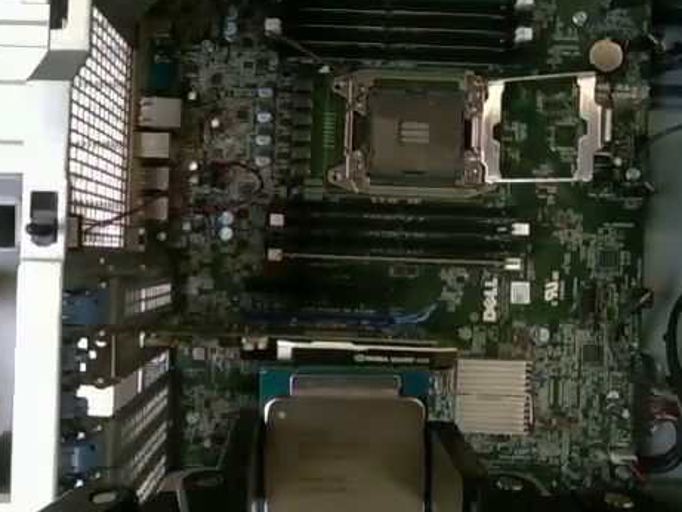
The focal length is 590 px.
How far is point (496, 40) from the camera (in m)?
0.350
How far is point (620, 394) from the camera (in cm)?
35.4
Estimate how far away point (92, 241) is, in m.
0.272
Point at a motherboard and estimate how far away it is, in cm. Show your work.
Position in the image: (412, 185)
Endpoints: (165, 231), (641, 240)
Apparent span = sqrt((641 - 165)**2 + (240 - 231)**2) = 476 px
Real span ~ 29.0 cm
Depth = focal length * real span / apparent span = 590 * 29.0 / 476 = 35.9 cm
